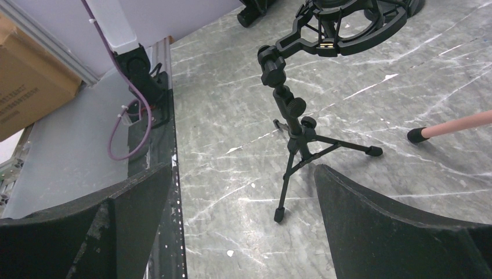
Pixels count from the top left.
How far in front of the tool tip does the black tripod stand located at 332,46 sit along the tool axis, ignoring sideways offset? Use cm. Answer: 10.1
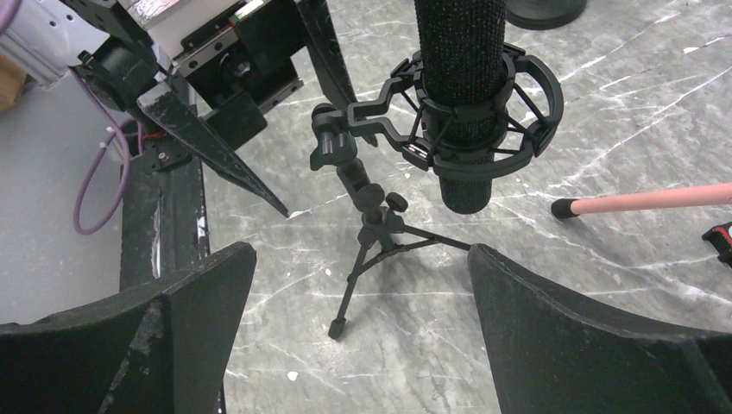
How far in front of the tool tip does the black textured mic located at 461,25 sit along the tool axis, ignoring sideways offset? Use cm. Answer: 7.9
